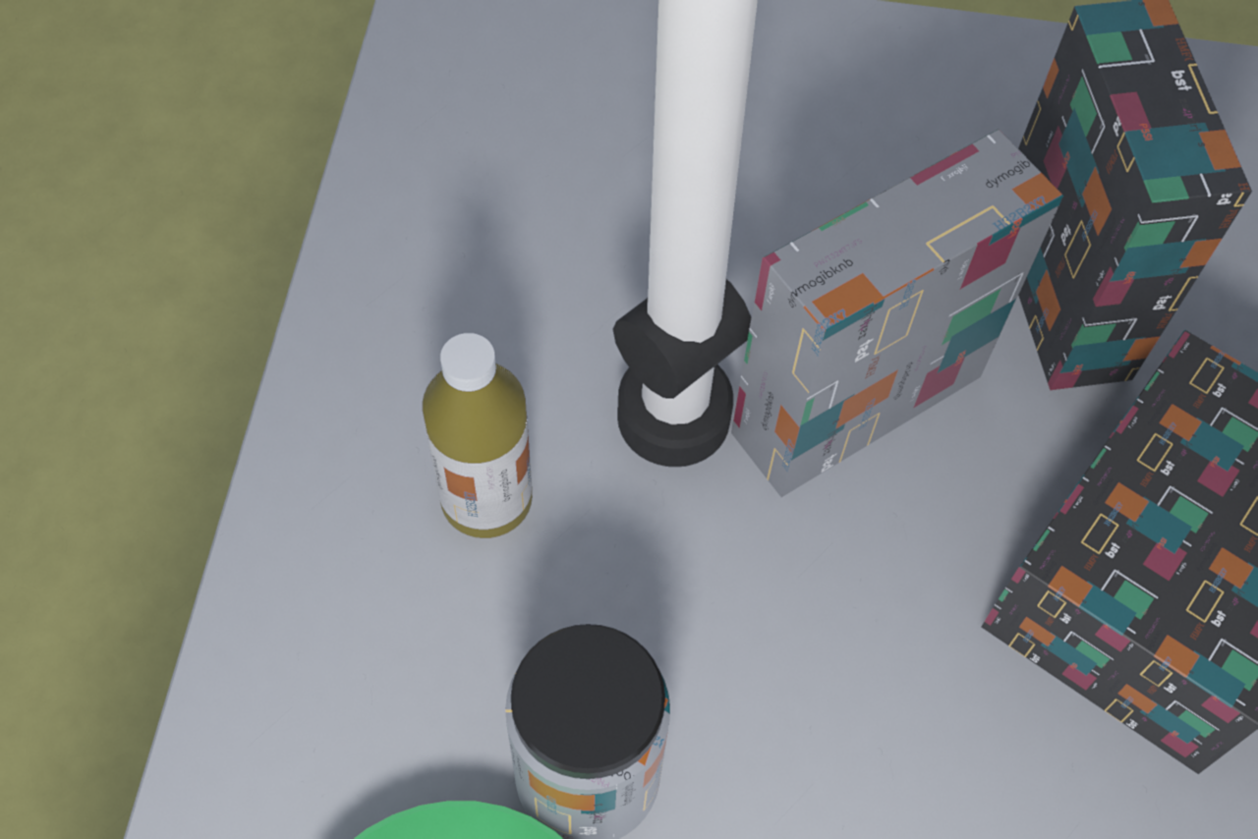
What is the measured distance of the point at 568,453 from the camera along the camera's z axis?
1.012 metres

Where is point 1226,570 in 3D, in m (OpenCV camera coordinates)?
(0.348, 0.088, 0.875)

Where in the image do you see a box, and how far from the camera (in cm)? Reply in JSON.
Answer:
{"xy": [1123, 191], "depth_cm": 89.0}

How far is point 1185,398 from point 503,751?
47.3cm

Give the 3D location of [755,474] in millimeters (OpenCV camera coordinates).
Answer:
(85, 37, 1008)

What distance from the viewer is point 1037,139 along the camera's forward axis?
101.1 cm

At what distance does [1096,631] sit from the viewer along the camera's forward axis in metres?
0.870

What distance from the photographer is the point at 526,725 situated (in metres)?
0.765

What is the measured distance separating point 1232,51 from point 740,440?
54.5 cm

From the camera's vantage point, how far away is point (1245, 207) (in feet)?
3.694

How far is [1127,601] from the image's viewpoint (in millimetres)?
864

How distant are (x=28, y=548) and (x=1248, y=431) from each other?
1.308 m

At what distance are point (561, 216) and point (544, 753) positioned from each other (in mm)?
471

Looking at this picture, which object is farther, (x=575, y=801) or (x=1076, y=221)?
(x=1076, y=221)

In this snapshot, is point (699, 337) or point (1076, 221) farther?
point (1076, 221)

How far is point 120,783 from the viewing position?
5.113 ft

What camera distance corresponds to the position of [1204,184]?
86.1 cm
